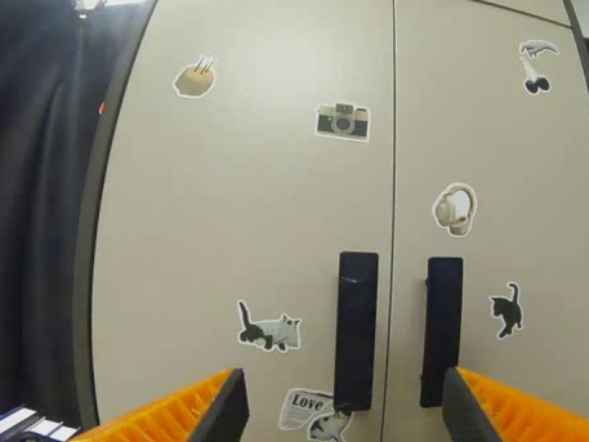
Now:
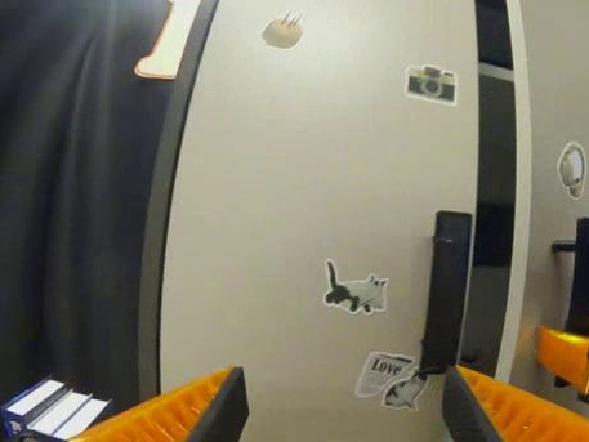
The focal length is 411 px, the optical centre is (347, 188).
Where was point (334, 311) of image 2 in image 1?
[250, 349]
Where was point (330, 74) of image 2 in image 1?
[240, 117]
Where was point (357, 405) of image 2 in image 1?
[282, 438]
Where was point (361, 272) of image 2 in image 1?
[273, 312]
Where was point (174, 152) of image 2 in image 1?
[97, 200]
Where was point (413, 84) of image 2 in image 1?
[322, 122]
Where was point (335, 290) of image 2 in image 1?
[248, 329]
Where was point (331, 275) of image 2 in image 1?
[244, 314]
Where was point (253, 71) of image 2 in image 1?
[166, 119]
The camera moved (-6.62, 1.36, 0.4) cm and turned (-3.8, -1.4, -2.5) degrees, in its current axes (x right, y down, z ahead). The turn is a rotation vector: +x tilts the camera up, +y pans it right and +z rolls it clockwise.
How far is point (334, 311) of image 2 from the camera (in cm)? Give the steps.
Match in image 1: (250, 349)
Lens distortion: too large to triangulate
Estimated depth ≈ 30.9 cm
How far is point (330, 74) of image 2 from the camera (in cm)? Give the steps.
Match in image 1: (240, 117)
Lens distortion: too large to triangulate
Estimated depth ≈ 33.6 cm
